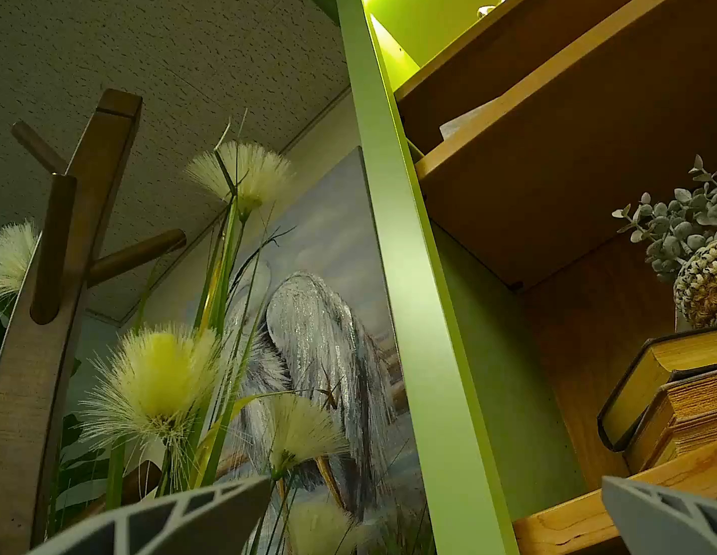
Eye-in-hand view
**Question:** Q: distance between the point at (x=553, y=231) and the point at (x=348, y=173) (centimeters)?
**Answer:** 60 cm

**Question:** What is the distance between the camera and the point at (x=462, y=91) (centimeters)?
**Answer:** 62 cm

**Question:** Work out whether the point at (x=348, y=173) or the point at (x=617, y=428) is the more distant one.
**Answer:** the point at (x=348, y=173)

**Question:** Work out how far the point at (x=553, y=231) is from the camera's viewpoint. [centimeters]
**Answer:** 61 cm

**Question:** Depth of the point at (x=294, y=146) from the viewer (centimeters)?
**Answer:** 157 cm

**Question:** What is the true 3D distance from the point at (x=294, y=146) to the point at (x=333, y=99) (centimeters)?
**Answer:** 18 cm

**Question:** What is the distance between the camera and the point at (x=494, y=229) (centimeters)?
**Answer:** 60 cm

